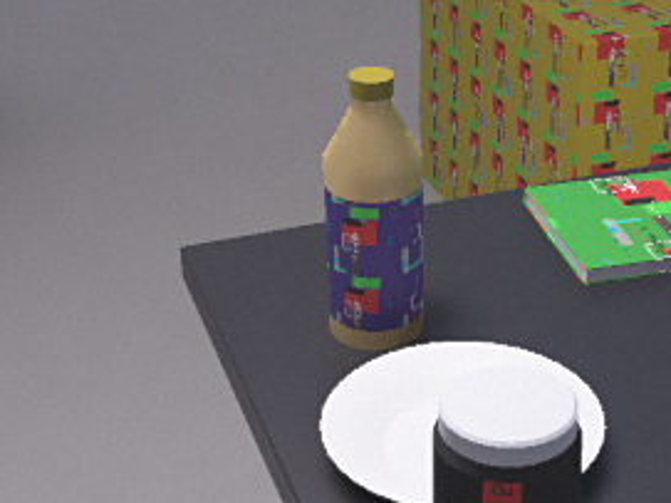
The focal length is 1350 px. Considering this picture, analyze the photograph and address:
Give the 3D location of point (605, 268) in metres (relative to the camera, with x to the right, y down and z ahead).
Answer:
(0.205, 0.014, 1.014)

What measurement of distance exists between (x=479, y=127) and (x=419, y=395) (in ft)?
6.159

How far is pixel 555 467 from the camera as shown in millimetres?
658

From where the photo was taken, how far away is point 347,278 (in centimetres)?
92.8

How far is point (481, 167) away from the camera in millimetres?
2743

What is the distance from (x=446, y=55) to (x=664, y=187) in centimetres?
173.5

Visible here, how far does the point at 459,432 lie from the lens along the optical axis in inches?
25.92

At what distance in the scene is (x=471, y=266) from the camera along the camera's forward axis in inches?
41.21

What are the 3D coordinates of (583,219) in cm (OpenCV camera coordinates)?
(20.0, -2.6, 108.0)

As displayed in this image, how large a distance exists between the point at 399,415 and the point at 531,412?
0.214 meters

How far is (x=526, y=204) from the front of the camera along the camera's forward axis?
1135 millimetres

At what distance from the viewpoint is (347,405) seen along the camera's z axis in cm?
86.3

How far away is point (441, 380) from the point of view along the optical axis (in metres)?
0.895
